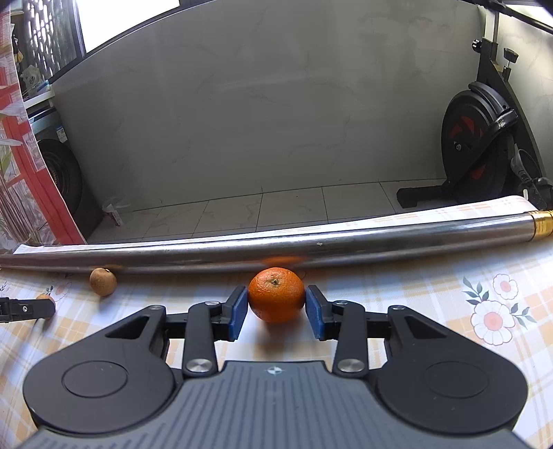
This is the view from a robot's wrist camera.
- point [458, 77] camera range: 80.9 cm
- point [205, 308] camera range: 9.6 cm
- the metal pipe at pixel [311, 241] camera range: 19.1 cm
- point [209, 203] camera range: 130.5 cm
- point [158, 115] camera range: 106.0 cm
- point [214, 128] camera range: 109.7 cm
